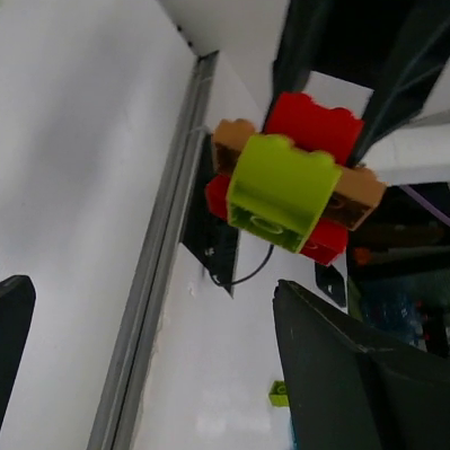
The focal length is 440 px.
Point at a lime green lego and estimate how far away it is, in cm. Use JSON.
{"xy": [282, 185], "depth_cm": 14.6}
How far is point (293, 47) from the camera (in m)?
0.188
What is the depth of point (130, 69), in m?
0.515
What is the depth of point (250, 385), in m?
0.570
